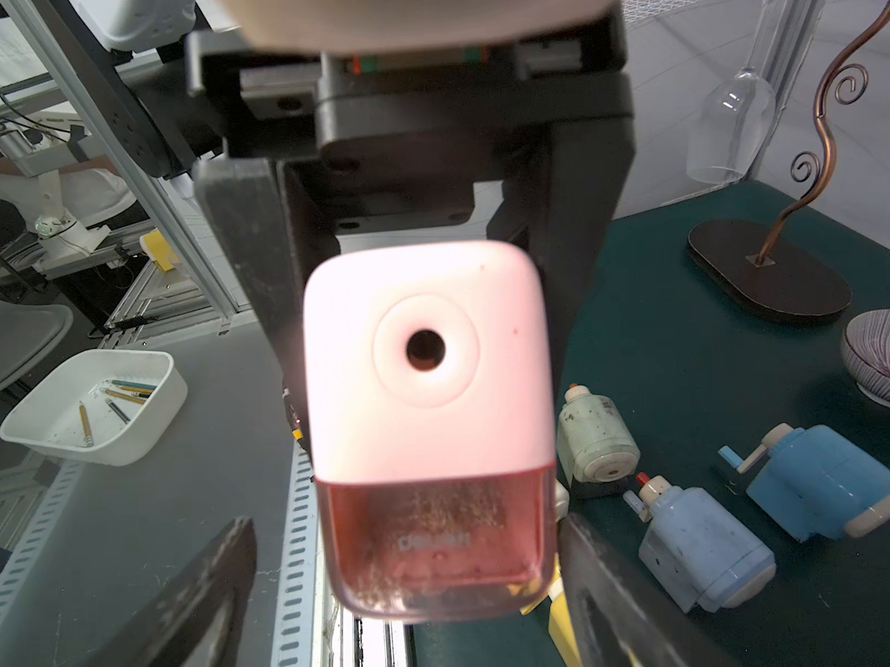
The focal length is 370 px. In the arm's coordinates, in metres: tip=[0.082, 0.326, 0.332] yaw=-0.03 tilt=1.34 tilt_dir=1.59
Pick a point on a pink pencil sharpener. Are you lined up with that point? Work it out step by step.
Pink pencil sharpener: pixel (423, 358)
Going straight down, the gripper lands at: (404, 538)
Gap right in the image ≈ 0.012 m
Gap up in the image ≈ 0.015 m
Image right, in the arm's axes = (cos(yaw), sin(yaw)) = (cos(-0.03), sin(-0.03)) = (1.000, -0.030)
Image up, in the arm's axes = (-sin(yaw), cos(yaw)) = (0.030, 1.000)
Move = gap right * image right + gap up * image up = 0.012 * (1.000, -0.030) + 0.015 * (0.030, 1.000) = (0.012, 0.015) m
Goal = tip + move = (0.082, 0.326) + (0.012, 0.015) = (0.094, 0.341) m
Distance to move = sqrt(0.012^2 + 0.015^2) = 0.019 m
Lined up (within 0.02 m)? 0.019 < 0.02, so yes
